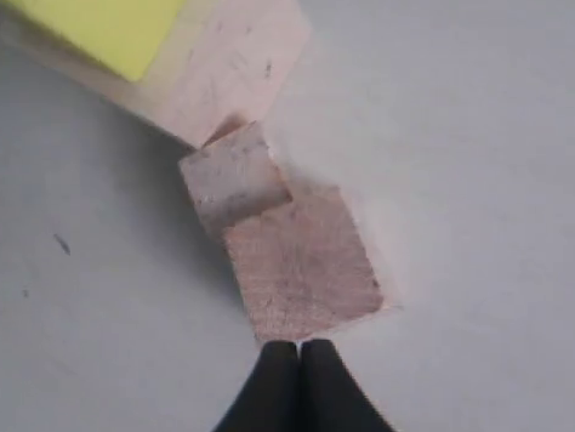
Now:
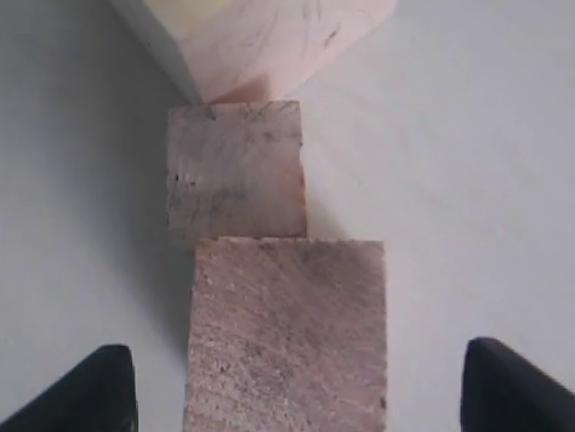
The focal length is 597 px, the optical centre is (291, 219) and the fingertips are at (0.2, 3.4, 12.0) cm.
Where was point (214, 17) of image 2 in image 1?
[168, 98]
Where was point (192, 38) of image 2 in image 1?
[162, 116]
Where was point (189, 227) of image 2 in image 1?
[218, 227]
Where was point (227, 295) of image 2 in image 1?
[253, 258]
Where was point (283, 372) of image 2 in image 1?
[305, 290]
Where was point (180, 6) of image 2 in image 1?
[147, 101]
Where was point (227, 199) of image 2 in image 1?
[234, 200]
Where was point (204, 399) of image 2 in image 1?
[263, 324]
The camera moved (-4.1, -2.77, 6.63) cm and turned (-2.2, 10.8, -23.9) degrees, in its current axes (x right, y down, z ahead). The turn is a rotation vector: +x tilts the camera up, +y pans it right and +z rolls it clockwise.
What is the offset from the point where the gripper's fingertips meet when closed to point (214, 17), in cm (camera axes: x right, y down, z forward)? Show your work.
Same point in image 1: (168, 98)
Lens distortion: small
Corrected for the turn = (168, 98) rotated by (2.2, -10.8, 23.9) degrees = (116, 2)
Parallax in x = 116 - 214 = -98 px
Pixels from centre = 116 - 291 = -175 px
Depth = (focal length · move right - pixels from centre · move ahead) / parallax = (597 · (-4.1) - (-175) · 6.63) / (-98) = (-2447.7 - (-1160.25)) / (-98) = -1287.45 / (-98) = 13.1 cm
Right of the camera = (x - centre x) · depth / focal length = (214 - 291) · 13.1 / 597 = -1.7 cm
Down from the camera = (y - centre y) · depth / focal length = (17 - 219) · 13.1 / 597 = -4.4 cm
Offset = (right, down, depth) - fingertips = (-1.7, -4.4, 13.1) - (0.2, 3.4, 12.0) = (-1.9, -7.8, 1.1) cm
Between the fingers? no
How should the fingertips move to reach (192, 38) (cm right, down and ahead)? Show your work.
Same point in image 1: (162, 116)
Lens distortion: small
Corrected for the turn = (162, 116) rotated by (2.2, -10.8, 23.9) degrees = (102, 16)
Parallax in x = 102 - 192 = -90 px
Pixels from centre = 102 - 291 = -189 px
Depth = (focal length · move right - pixels from centre · move ahead) / parallax = (597 · (-4.1) - (-189) · 6.63) / (-90) = (-2447.7 - (-1253.07)) / (-90) = -1194.63 / (-90) = 13.3 cm
Right of the camera = (x - centre x) · depth / focal length = (192 - 291) · 13.3 / 597 = -2.2 cm
Down from the camera = (y - centre y) · depth / focal length = (38 - 219) · 13.3 / 597 = -4.0 cm
Offset = (right, down, depth) - fingertips = (-2.2, -4.0, 13.3) - (0.2, 3.4, 12.0) = (-2.4, -7.4, 1.3) cm
Between the fingers? no
